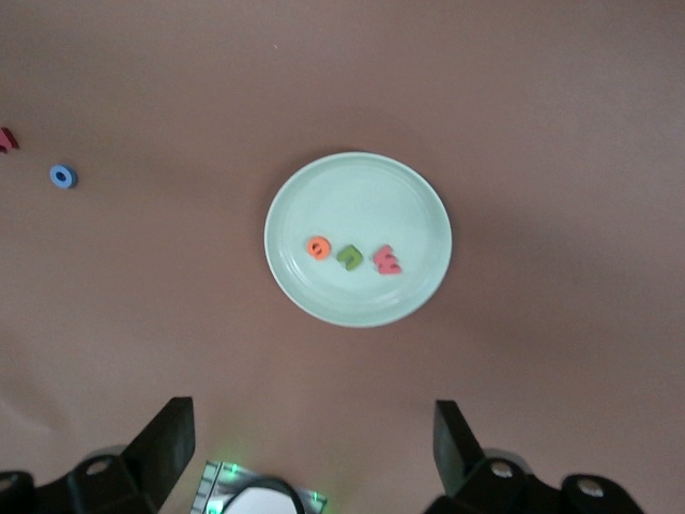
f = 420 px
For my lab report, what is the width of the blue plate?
about 19.8 cm

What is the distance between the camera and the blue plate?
about 44.2 cm

